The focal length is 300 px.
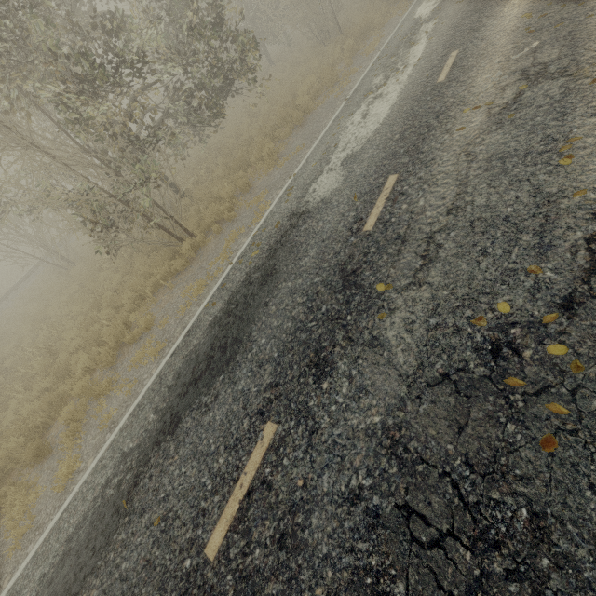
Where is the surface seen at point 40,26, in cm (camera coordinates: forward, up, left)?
(596, 543, 515)

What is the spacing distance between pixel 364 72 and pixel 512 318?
11965 mm

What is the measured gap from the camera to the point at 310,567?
2727mm

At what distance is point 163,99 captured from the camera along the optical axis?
1289 cm

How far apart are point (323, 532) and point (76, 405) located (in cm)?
694

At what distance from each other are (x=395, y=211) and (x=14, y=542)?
928 centimetres

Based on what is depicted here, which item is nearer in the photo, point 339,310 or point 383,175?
point 339,310

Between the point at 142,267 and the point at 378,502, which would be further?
the point at 142,267

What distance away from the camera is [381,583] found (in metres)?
2.43

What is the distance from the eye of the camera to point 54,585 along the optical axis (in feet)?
13.9

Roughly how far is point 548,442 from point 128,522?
16.9 ft

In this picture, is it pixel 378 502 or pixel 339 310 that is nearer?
pixel 378 502

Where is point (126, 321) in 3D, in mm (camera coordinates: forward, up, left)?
(8805, -702, 5076)

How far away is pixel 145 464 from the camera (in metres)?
4.71

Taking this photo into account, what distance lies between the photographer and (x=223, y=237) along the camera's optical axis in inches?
366

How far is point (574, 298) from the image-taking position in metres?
2.96

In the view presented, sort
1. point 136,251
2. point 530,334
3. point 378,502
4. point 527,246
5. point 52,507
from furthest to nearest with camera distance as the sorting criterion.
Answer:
point 136,251, point 52,507, point 527,246, point 530,334, point 378,502

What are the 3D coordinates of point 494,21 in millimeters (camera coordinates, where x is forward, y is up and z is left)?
(7602, 7043, -5000)

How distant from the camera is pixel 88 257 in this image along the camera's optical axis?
1789cm

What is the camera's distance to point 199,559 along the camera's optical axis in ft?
10.8

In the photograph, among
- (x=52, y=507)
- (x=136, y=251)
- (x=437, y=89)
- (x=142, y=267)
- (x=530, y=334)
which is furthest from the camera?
(x=136, y=251)

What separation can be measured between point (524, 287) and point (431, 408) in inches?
66.7

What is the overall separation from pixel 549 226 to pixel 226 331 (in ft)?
16.7
